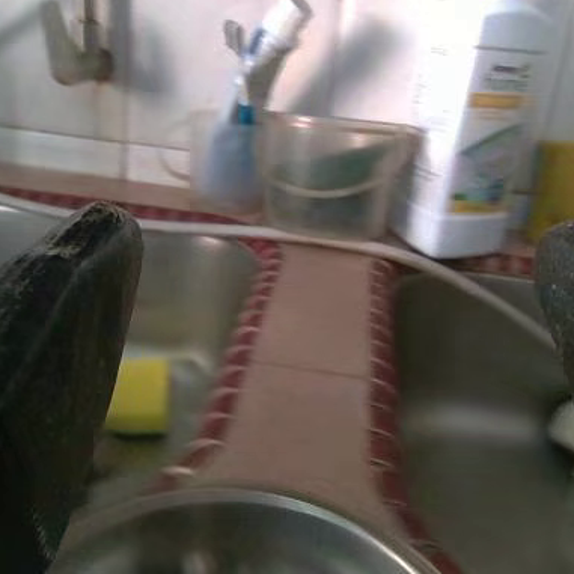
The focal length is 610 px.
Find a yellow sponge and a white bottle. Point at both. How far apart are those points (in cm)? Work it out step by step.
Yellow sponge: pixel (140, 396), depth: about 48.9 cm
White bottle: pixel (478, 65), depth: about 42.8 cm
Gap across the image: about 35.8 cm
Depth gap = 48.9 - 42.8 = 6.1 cm
Total distance = sqrt(gap across the image^2 + depth gap^2) = sqrt(35.8^2 + 6.1^2) = 36.3 cm
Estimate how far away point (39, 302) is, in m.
0.07
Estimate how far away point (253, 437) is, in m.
0.27
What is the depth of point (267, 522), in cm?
21.0
